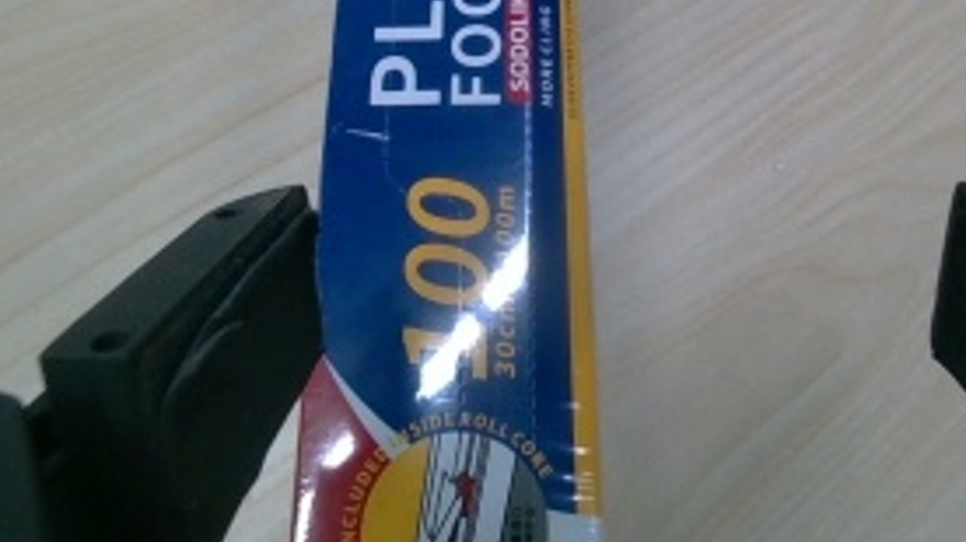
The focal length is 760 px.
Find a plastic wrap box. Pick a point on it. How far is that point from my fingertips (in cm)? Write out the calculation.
Where the fingertips would meet: pixel (618, 225), depth: about 11.4 cm
Plastic wrap box: pixel (488, 176), depth: about 14.2 cm
Ahead = object depth - fingertip depth = 14.2 - 11.4 = 2.8 cm
Right of the fingertips: about -2.2 cm
Down from the fingertips: about -0.7 cm
Distance = sqrt(ahead^2 + right^2 + down^2) = sqrt(2.8^2 + (-2.2)^2 + (-0.7)^2) = 3.6 cm
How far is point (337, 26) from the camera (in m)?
0.152
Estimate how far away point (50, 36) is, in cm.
19.5
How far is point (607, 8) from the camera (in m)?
0.222
